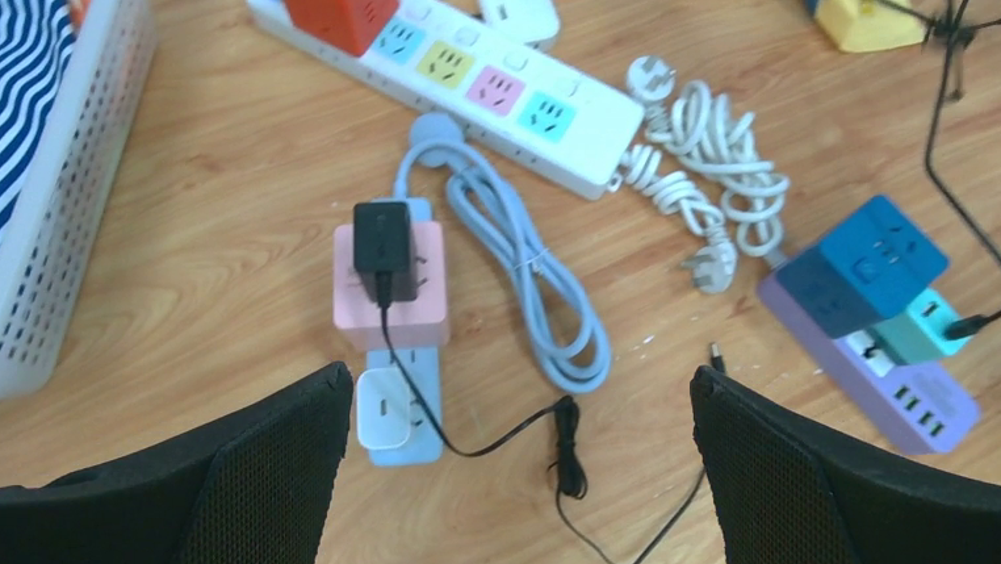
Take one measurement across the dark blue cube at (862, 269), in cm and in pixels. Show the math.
Actual size ~ 5.9 cm
Opposite edges: (832, 230), (897, 313)
Size in pixels = sqrt((897 - 832)**2 + (313 - 230)**2) = 105 px
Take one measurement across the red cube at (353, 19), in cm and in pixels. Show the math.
Actual size ~ 6.7 cm
Opposite edges: (292, 19), (389, 19)
Size in pixels = 389 - 292 = 97 px
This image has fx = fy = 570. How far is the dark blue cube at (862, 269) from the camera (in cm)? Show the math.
Depth = focal length * actual size / size in pixels = 570 * 5.9 / 105 = 32.0 cm
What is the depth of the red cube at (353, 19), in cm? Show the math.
Depth = focal length * actual size / size in pixels = 570 * 6.7 / 97 = 39.4 cm
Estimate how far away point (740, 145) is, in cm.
41.0
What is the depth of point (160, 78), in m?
0.421
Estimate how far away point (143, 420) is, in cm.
35.4
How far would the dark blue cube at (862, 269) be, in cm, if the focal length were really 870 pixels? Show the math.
Depth = focal length * actual size / size in pixels = 870 * 5.9 / 105 = 48.9 cm
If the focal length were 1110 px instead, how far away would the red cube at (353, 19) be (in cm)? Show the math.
Depth = focal length * actual size / size in pixels = 1110 * 6.7 / 97 = 76.7 cm
